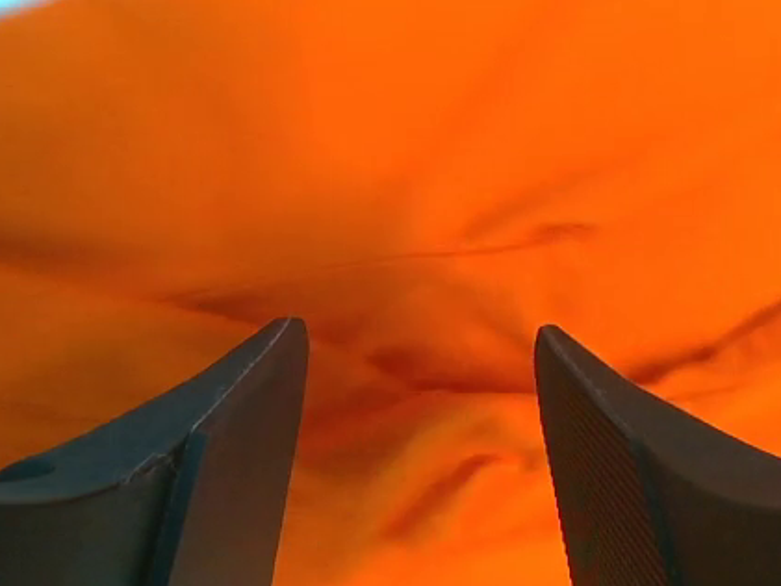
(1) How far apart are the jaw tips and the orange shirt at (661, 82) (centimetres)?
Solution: That's about 10.2 cm.
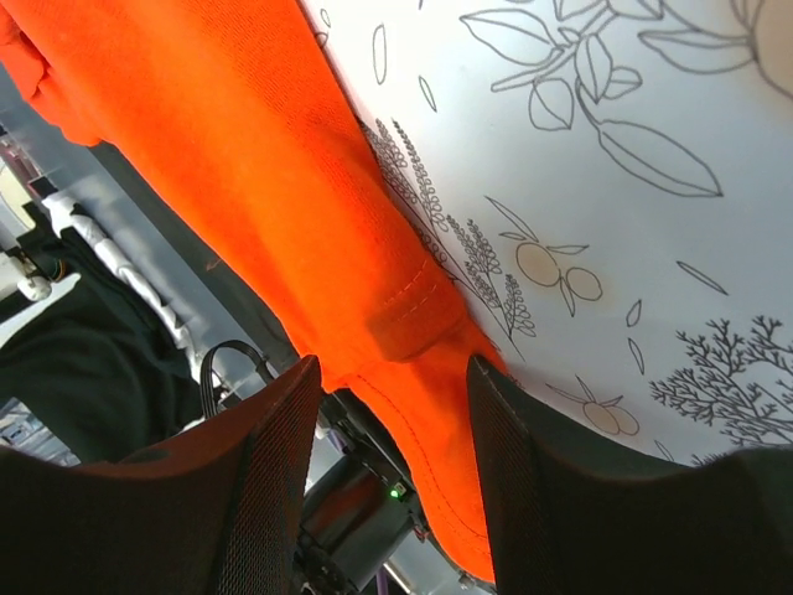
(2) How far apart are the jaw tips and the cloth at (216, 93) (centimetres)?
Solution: That's about 8.9 cm.
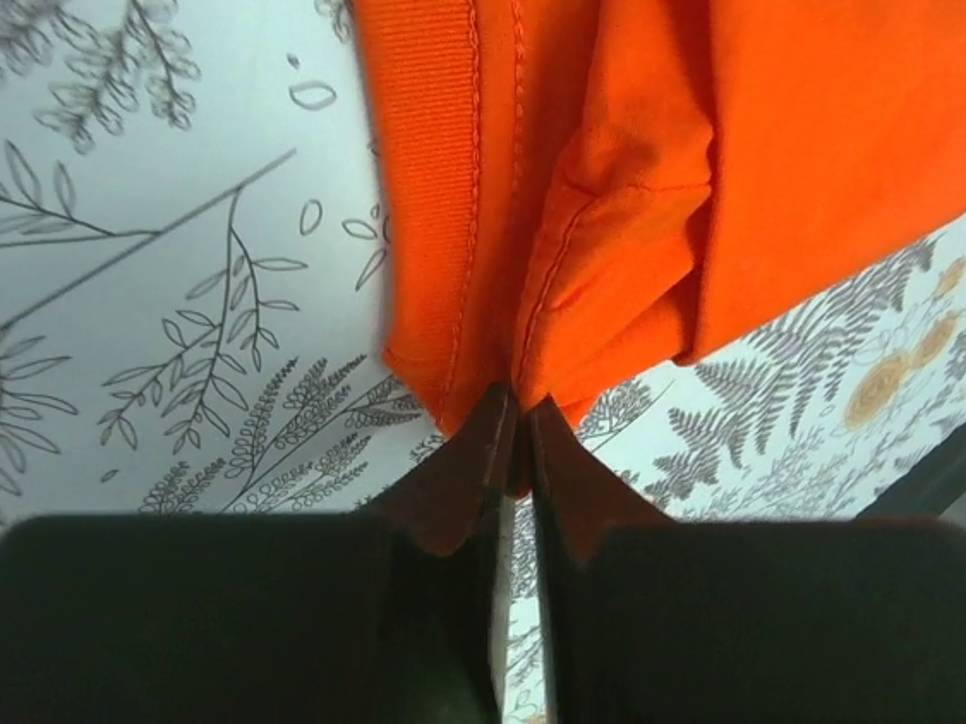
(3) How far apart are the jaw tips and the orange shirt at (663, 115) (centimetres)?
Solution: That's about 6.6 cm.
